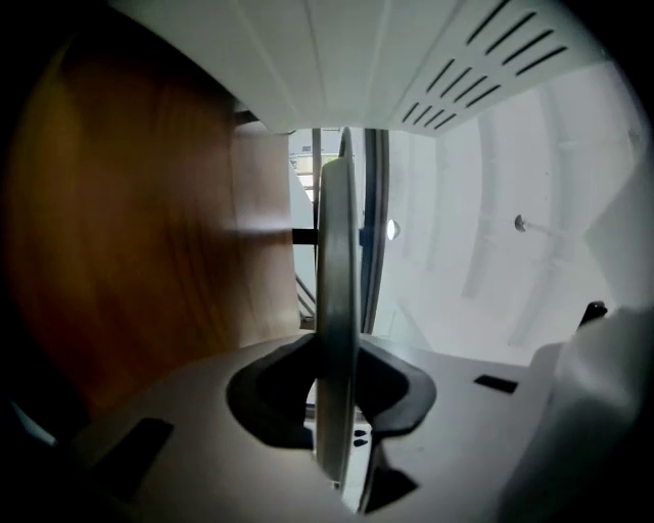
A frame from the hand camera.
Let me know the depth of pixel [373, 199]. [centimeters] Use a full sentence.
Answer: The estimated depth of pixel [373, 199] from the camera is 45.8 cm.
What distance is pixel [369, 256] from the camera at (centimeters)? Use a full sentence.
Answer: The distance from the camera to pixel [369, 256] is 51.1 cm.
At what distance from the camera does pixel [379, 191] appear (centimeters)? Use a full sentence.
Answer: In this image, the depth of pixel [379, 191] is roughly 44.8 cm.
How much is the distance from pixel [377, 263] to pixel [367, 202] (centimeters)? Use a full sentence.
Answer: In the real scene, pixel [377, 263] and pixel [367, 202] are separated by 20.4 cm, point to point.
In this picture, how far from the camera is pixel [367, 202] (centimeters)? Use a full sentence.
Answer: Along the camera's viewing axis, pixel [367, 202] is 46.3 cm out.
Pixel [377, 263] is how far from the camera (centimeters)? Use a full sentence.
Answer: The range from the camera to pixel [377, 263] is 51.1 cm.
